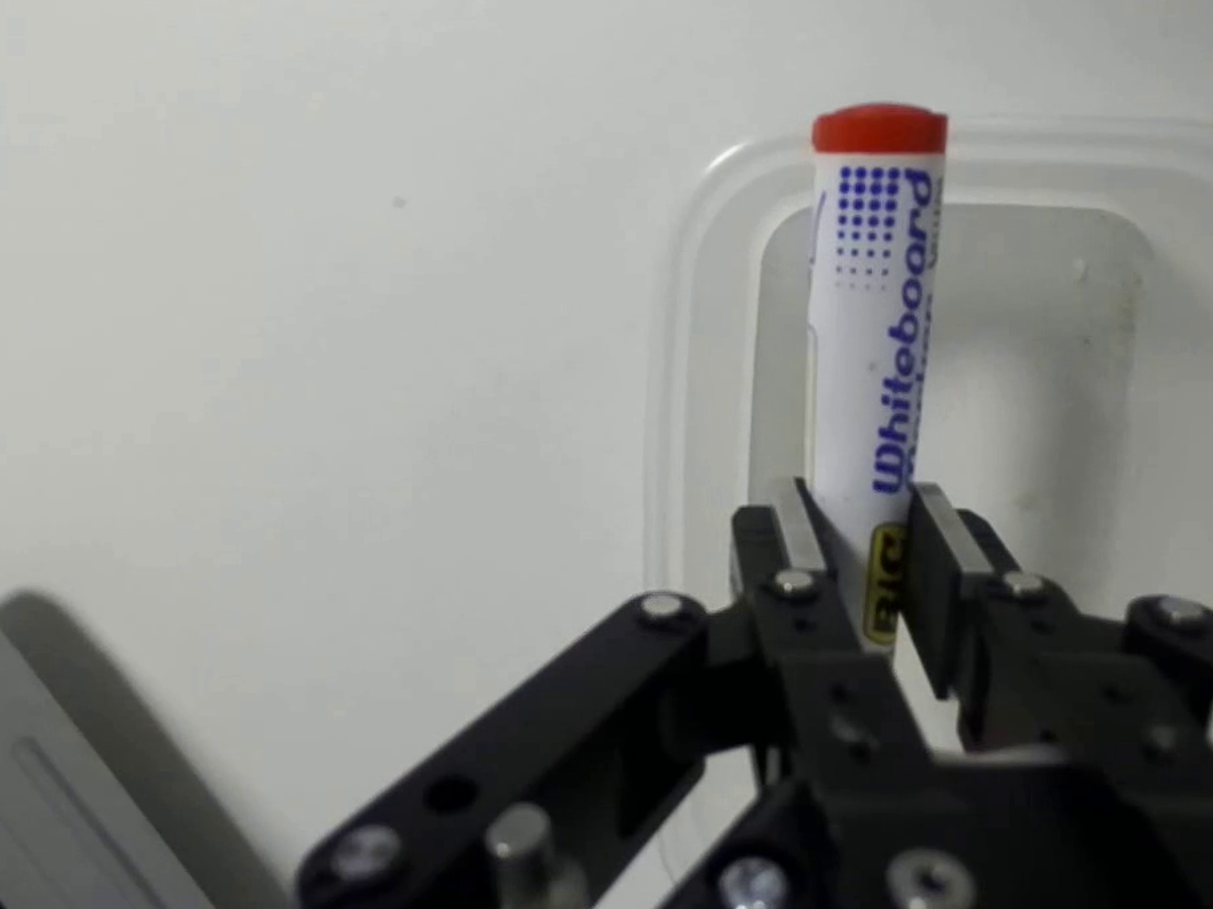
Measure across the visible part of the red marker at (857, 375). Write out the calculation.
True span ≈ 1.7 cm
Opposite edges: (813, 373), (923, 378)
Span in pixels = √((923 - 813)² + (378 - 373)²) = 110 px
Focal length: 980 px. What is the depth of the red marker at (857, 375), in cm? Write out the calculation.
Depth = focal length · true span / span in pixels = 980 · 1.7 / 110 = 15.1 cm
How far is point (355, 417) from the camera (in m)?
0.26
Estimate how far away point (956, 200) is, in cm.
21.6
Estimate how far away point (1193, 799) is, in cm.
8.7
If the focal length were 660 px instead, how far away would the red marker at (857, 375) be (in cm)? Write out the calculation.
Depth = focal length · true span / span in pixels = 660 · 1.7 / 110 = 10.2 cm
